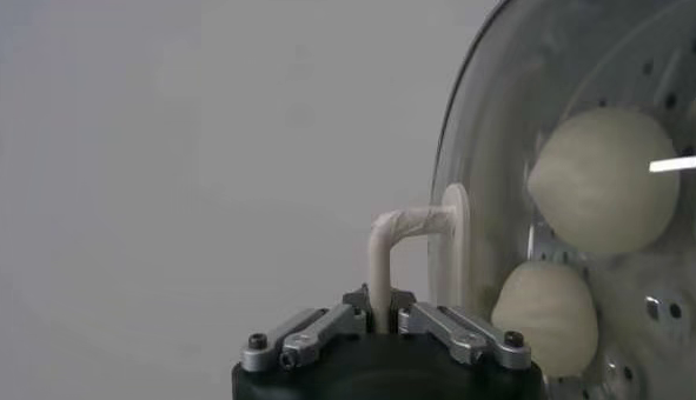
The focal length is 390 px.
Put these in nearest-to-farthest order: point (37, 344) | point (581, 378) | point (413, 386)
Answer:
point (413, 386) < point (581, 378) < point (37, 344)

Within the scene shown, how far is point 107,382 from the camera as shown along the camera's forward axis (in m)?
0.484

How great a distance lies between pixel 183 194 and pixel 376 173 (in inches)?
10.09

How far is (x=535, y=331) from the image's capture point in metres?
0.235

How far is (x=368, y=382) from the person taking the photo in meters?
0.137

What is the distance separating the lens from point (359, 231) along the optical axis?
0.525m

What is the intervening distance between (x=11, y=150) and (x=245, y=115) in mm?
295

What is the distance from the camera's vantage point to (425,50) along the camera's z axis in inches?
21.50

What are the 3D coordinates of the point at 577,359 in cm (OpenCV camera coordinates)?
(13.7, 9.5, 22.6)

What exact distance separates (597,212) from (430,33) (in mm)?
434

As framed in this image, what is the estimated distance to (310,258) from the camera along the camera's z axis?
51.8 cm

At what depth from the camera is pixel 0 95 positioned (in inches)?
19.55

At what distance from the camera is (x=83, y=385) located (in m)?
0.481

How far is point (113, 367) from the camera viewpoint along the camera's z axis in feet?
1.595

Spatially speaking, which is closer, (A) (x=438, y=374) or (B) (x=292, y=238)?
(A) (x=438, y=374)

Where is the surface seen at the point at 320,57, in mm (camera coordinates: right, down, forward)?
(-37, -196, 533)

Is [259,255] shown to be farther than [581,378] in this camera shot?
Yes

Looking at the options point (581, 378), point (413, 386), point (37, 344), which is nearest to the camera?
point (413, 386)

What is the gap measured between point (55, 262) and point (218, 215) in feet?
0.681

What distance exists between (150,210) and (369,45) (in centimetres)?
36.7

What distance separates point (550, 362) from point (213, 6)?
556mm

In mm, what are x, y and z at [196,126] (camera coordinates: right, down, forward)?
(-200, -97, 513)
